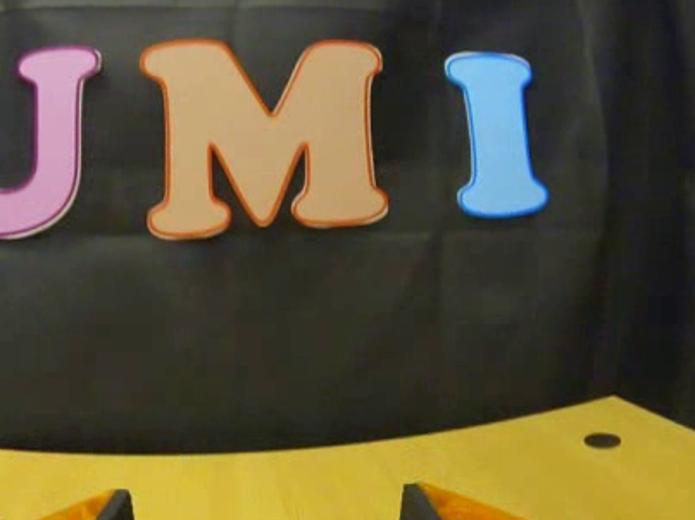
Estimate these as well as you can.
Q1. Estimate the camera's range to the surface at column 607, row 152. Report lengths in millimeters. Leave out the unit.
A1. 852

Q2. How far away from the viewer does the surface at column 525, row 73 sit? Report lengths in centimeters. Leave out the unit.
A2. 82.7

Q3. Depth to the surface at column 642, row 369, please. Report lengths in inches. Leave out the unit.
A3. 34.1

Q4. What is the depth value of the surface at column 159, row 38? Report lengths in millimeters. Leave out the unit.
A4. 729

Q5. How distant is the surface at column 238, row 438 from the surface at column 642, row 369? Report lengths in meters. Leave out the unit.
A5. 0.705

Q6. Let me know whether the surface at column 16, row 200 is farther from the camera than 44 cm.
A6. Yes.

